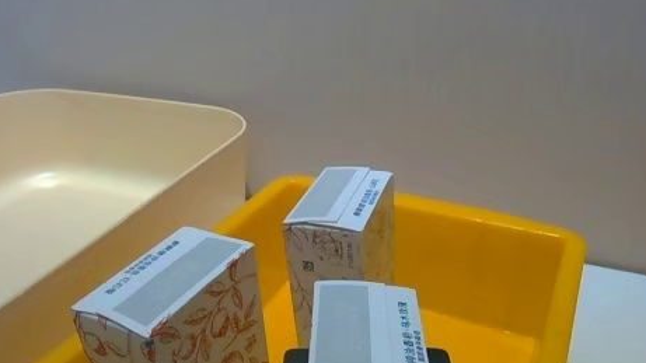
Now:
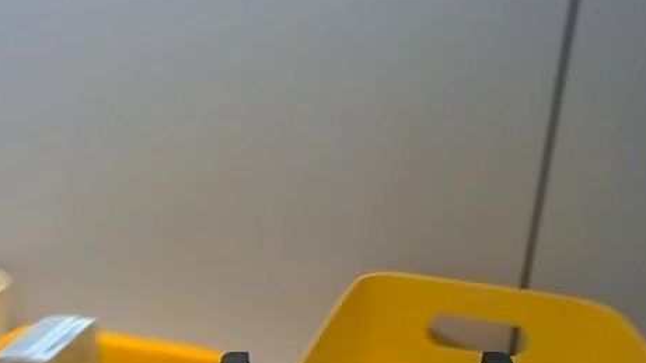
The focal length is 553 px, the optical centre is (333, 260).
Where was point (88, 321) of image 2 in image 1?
[386, 175]
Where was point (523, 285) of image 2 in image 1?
out of view
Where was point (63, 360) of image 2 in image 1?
[370, 227]
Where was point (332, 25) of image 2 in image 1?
out of view
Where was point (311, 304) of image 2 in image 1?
[636, 162]
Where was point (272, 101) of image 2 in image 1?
out of view
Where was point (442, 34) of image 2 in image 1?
out of view
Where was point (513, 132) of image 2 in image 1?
out of view
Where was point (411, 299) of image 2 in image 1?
out of view
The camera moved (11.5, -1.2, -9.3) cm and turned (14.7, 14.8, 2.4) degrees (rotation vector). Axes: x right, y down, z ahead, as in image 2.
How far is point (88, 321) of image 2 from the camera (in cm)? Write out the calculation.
Match in image 1: (386, 175)
Lens distortion: small
Corrected for the turn = (386, 175) rotated by (-14.7, -14.8, -2.4) degrees = (241, 319)
Shift in x = 241 - 88 = 153 px
Pixels from centre = 241 - 333 = -92 px
Depth = (focal length * move right - pixels from centre * move ahead) / shift = (553 * 11.5 - (-92) * (-9.3)) / 153 = (6359.5 - 855.6) / 153 = 5503.9 / 153 = 36.0 cm
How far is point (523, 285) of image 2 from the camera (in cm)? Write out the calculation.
Match in image 1: out of view, so can't triangulate
Estimated depth ≈ 45.8 cm
